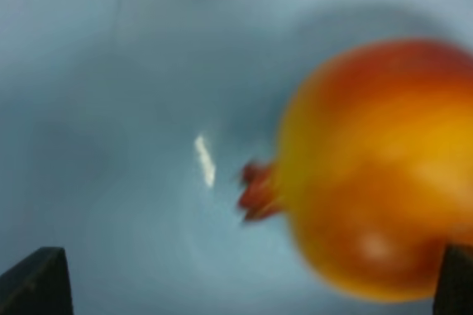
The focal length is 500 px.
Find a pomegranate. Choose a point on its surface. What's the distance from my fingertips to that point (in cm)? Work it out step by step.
Where the fingertips would meet: at (262, 287), depth ≈ 12.0 cm
Pomegranate: at (394, 173), depth ≈ 13.0 cm
Forward = object depth − fingertip depth = 13.0 − 12.0 = 1.0 cm
Right of the fingertips ≈ 3.5 cm
Down from the fingertips ≈ -2.7 cm
Distance = √(forward² + right² + down²) = √(1.0² + 3.5² + (-2.7)²) = 4.5 cm
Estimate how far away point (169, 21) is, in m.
0.175
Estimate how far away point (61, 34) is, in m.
0.150
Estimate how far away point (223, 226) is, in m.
0.201
